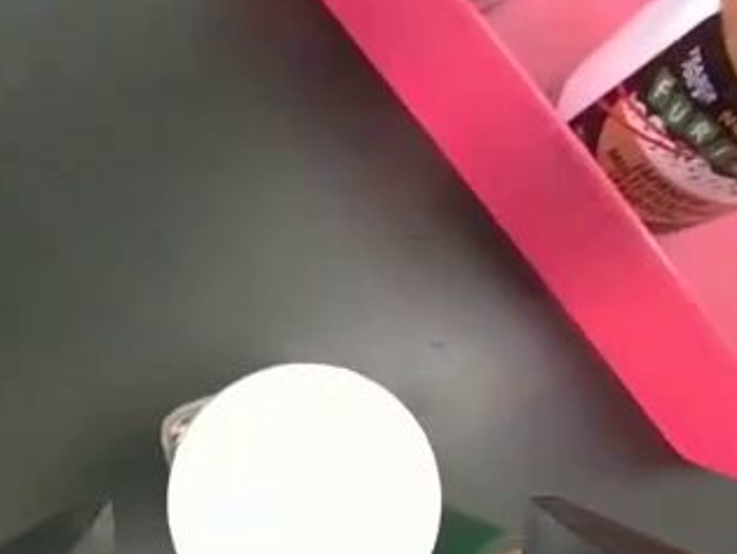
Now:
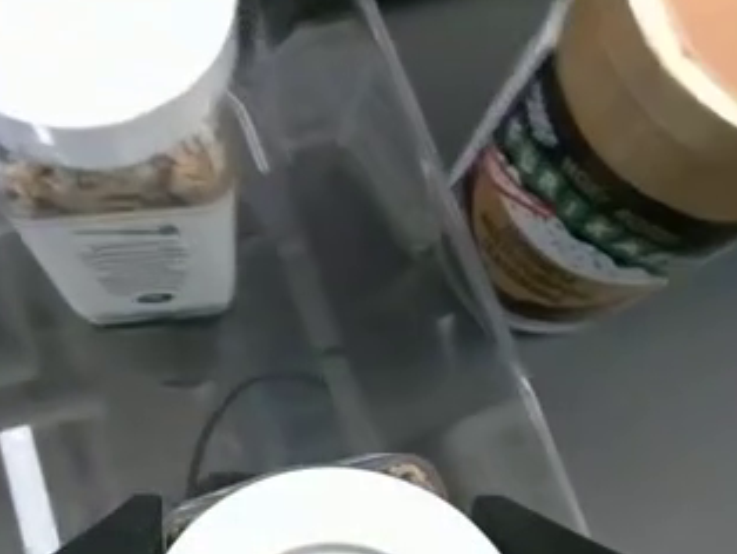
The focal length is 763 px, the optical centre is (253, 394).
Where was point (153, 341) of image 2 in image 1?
out of view
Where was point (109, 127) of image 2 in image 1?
out of view
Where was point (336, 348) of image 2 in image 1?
out of view
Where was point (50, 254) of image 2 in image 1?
out of view
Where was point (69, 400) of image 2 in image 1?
out of view
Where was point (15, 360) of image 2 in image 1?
out of view
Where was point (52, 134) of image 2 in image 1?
out of view
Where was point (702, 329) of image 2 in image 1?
out of view
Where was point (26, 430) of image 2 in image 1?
out of view
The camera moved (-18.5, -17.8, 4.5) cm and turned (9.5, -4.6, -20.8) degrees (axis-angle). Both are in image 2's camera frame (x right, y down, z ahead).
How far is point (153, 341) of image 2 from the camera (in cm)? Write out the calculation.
In image 1: out of view, so can't triangulate
Estimated depth ≈ 20.8 cm
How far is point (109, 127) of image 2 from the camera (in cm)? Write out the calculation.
In image 1: out of view, so can't triangulate
Estimated depth ≈ 10.6 cm
